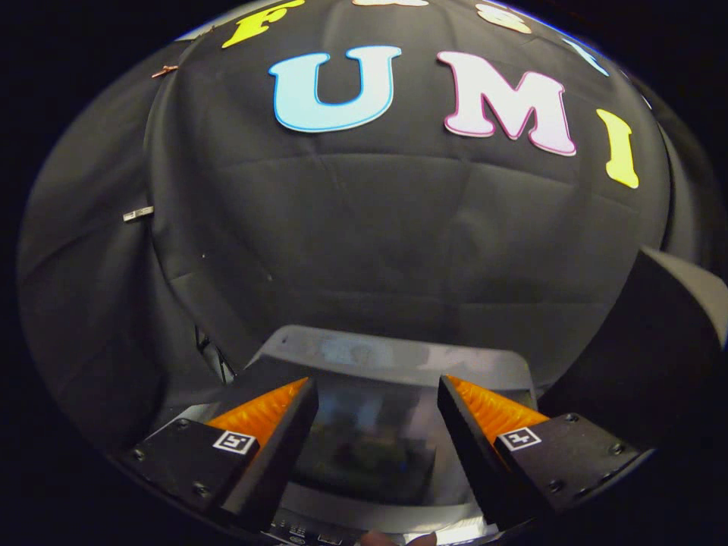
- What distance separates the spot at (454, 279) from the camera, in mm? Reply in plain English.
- Along the camera's viewing axis, the spot at (454, 279) is 329 millimetres out.
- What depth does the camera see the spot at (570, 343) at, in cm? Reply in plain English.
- Along the camera's viewing axis, the spot at (570, 343) is 42 centimetres out.
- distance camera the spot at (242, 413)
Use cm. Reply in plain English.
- The spot at (242, 413) sits 9 centimetres from the camera.
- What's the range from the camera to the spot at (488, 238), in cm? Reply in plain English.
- Looking through the camera, the spot at (488, 238) is about 28 centimetres away.
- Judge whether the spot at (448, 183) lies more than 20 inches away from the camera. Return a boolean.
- False
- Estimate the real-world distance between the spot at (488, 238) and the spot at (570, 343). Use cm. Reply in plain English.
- The estimated distance from the spot at (570, 343) to the spot at (488, 238) is 44 centimetres.
